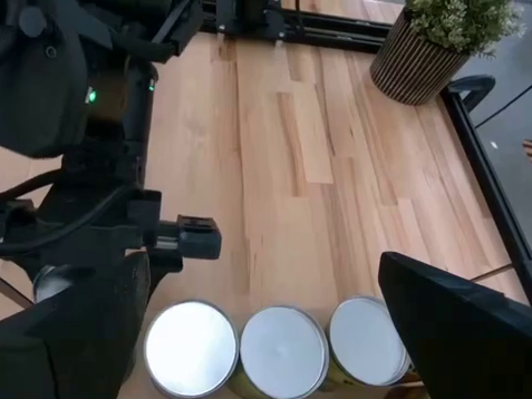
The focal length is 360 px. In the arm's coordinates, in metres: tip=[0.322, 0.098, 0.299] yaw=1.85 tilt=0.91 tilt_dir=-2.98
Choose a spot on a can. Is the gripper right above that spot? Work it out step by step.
Can: pixel (192, 338)
Where the gripper would land: (214, 351)
Error right in the image ≈ -0.016 m
Error up in the image ≈ 0.009 m
Image right, in the arm's axes = (cos(yaw), sin(yaw)) = (cos(1.85), sin(1.85)) = (-0.276, 0.961)
Image up, in the arm's axes = (-sin(yaw), cos(yaw)) = (-0.961, -0.276)
Move = error right · image right + error up · image up = -0.016 · (-0.276, 0.961) + 0.009 · (-0.961, -0.276) = (-0.004, -0.018) m
Goal = tip + move = (0.322, 0.098) + (-0.004, -0.018) = (0.318, 0.080) m
Length of the move = √((-0.004)² + (-0.018)²) = 0.018 m
Lined up (within 0.02 m)? 0.018 < 0.02, so yes
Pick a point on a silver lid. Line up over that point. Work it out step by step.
Silver lid: pixel (366, 343)
Where the gripper would land: (214, 351)
Error right in the image ≈ 0.119 m
Error up in the image ≈ 0.010 m
Image right, in the arm's axes = (cos(yaw), sin(yaw)) = (cos(1.85), sin(1.85)) = (-0.276, 0.961)
Image up, in the arm's axes = (-sin(yaw), cos(yaw)) = (-0.961, -0.276)
Move = error right · image right + error up · image up = 0.119 · (-0.276, 0.961) + 0.010 · (-0.961, -0.276) = (-0.042, 0.112) m
Goal = tip + move = (0.322, 0.098) + (-0.042, 0.112) = (0.280, 0.210) m
Length of the move = √((-0.042)² + 0.112²) = 0.120 m
Lined up before moving (within 0.02 m)? 0.120 ≥ 0.02, so no
